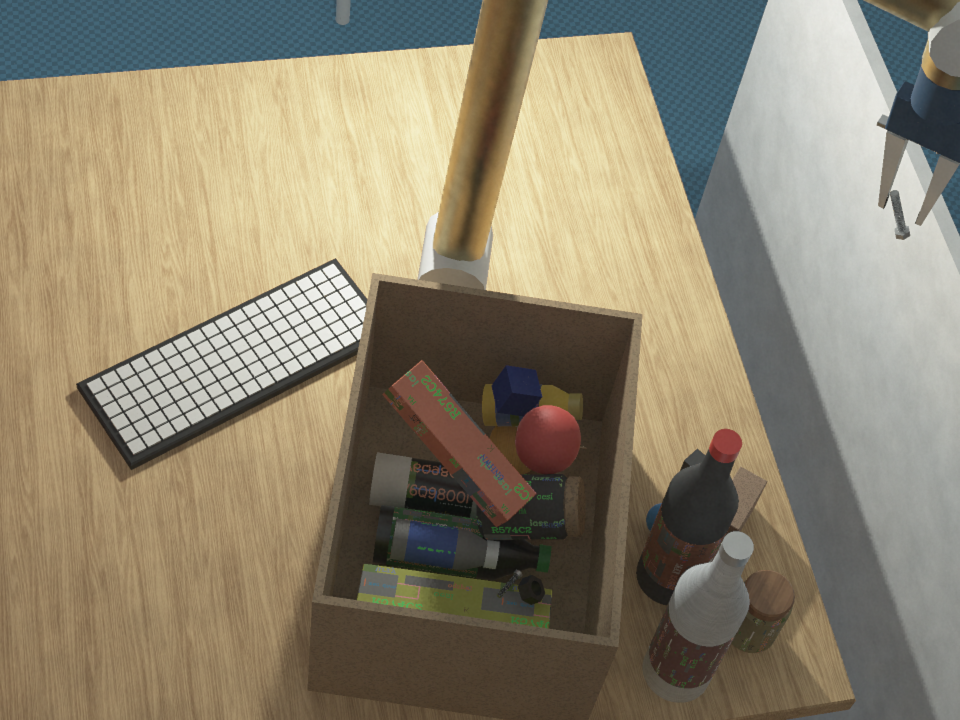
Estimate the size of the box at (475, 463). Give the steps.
Actual size ≈ 18.3 cm
Edge pixels: (401, 377), (517, 511)
Size in pixels = √((517 − 401)² + (511 − 377)²) = 177 px
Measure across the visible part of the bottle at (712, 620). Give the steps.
Actual size ≈ 7.4 cm
Edge pixels: (670, 599), (736, 632)
Size in pixels = √((736 − 670)² + (632 − 599)²) = 74 px
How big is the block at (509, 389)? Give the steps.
Actual size ≈ 5.7 cm
Edge pixels: (492, 387), (541, 394)
Size in pixels = √((541 − 492)² + (394 − 387)²) = 49 px
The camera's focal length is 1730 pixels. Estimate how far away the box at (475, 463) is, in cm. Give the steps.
Distance from the camera = focal length × actual size / size in pixels = 1730 × 18.3 / 177 = 178.9 cm
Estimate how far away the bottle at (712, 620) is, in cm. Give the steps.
Distance from the camera = focal length × actual size / size in pixels = 1730 × 7.4 / 74 = 173.0 cm
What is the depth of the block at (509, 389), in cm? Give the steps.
Distance from the camera = focal length × actual size / size in pixels = 1730 × 5.7 / 49 = 201.2 cm
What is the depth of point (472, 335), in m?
1.96
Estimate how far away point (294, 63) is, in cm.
234.5
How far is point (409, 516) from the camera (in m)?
1.91
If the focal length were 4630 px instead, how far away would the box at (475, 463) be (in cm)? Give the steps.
Distance from the camera = focal length × actual size / size in pixels = 4630 × 18.3 / 177 = 478.7 cm
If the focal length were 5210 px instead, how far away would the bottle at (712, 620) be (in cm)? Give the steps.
Distance from the camera = focal length × actual size / size in pixels = 5210 × 7.4 / 74 = 521.0 cm
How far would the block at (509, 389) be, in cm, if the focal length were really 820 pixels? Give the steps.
Distance from the camera = focal length × actual size / size in pixels = 820 × 5.7 / 49 = 95.4 cm
